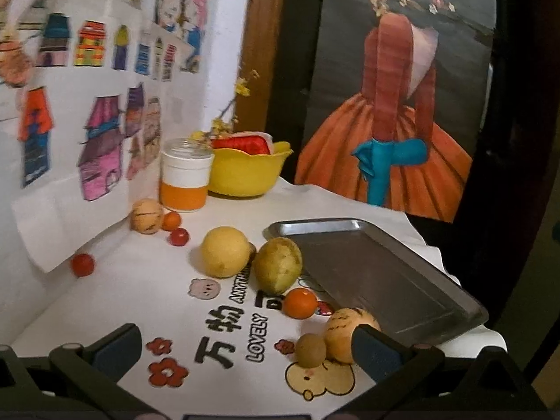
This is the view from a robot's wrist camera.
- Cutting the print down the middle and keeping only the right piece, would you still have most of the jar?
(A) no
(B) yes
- A
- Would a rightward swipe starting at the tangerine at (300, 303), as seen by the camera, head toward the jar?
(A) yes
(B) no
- B
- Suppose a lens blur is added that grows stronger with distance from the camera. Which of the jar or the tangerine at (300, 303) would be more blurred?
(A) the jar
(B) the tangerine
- A
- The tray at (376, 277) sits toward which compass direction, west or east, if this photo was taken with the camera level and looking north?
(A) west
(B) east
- B
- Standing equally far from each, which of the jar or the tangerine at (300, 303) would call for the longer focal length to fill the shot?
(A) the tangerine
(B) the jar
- A
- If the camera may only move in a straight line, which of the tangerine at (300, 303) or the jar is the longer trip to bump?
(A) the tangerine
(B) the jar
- B
